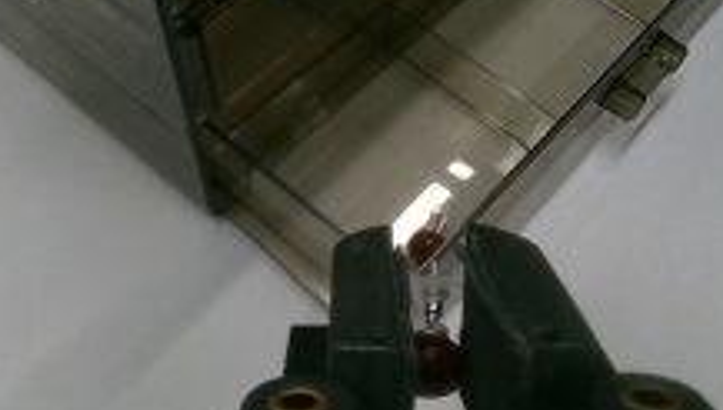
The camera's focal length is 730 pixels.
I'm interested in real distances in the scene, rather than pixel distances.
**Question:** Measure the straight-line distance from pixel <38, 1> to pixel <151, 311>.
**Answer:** 0.082 metres.

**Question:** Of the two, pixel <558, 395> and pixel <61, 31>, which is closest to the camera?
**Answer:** Pixel <558, 395>.

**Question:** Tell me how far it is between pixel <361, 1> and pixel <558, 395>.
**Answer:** 0.150 metres.

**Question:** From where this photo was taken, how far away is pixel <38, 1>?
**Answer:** 0.181 metres.

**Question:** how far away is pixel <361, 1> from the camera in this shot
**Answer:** 0.201 metres.

